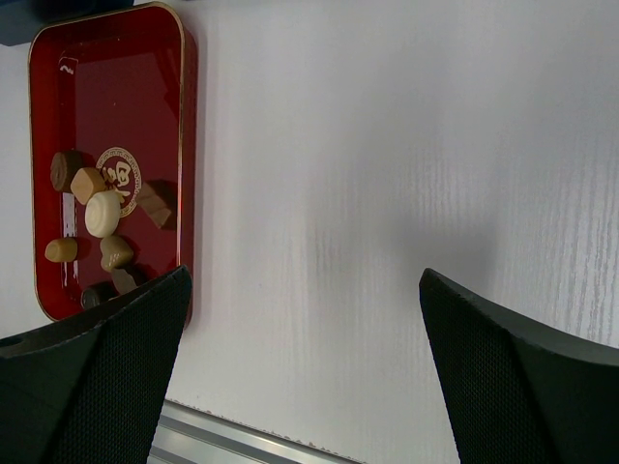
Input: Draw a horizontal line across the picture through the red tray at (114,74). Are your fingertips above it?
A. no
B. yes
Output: A
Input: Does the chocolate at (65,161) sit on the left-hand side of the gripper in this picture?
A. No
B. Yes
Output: B
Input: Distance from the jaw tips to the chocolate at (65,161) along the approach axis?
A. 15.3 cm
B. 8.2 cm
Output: A
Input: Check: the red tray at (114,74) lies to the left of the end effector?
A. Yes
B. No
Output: A
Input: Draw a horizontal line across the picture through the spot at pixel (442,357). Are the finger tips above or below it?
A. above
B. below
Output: A
